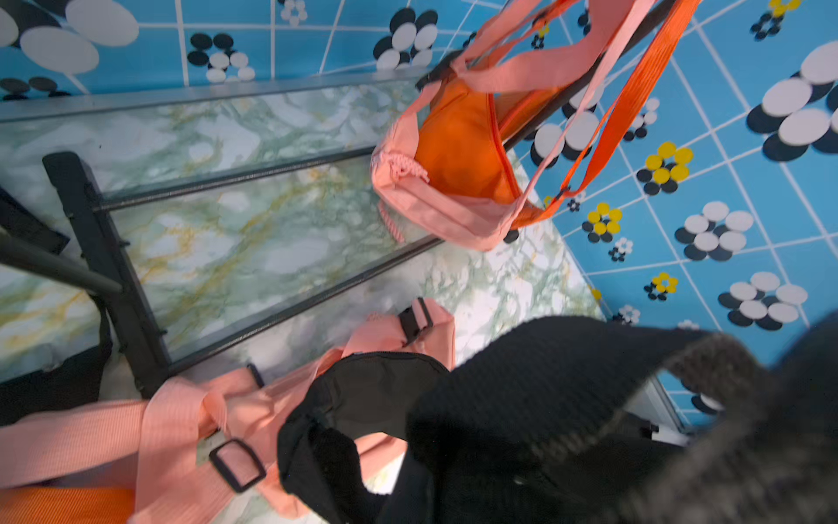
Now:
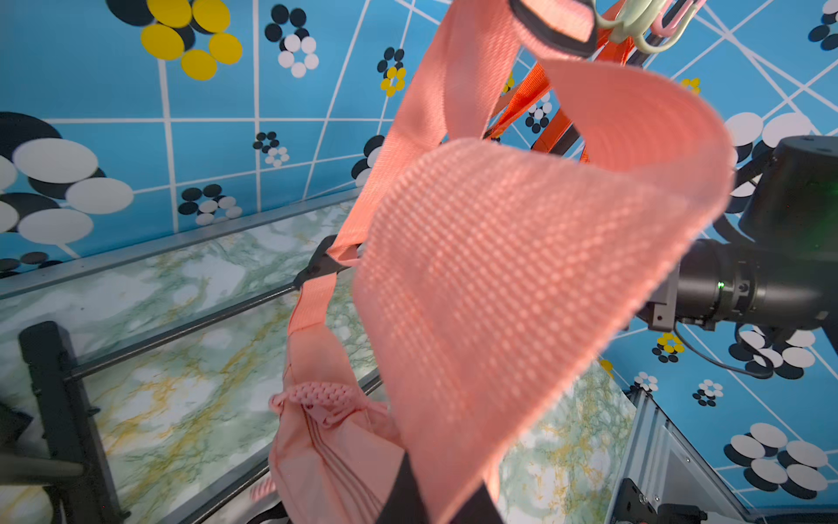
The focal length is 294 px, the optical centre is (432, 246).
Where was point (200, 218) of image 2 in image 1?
[211, 74]
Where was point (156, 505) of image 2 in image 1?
[188, 329]
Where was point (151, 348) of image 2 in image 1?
[172, 197]
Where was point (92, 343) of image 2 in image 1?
[114, 181]
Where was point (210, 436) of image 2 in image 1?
[231, 285]
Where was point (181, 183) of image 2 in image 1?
[189, 24]
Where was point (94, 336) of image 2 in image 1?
[116, 176]
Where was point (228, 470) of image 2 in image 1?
[248, 315]
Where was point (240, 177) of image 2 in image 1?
[253, 31]
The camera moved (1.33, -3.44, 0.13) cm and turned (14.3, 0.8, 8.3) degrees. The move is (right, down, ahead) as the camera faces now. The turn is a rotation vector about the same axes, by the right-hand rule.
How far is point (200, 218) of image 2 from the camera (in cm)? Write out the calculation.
Same point in image 1: (211, 74)
Lens distortion: small, but non-square pixels can throw off triangulation
Depth ≈ 47.6 cm
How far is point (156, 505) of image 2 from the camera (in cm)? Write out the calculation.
Same point in image 1: (188, 329)
Lens distortion: small, but non-square pixels can throw off triangulation
Depth ≈ 29.4 cm
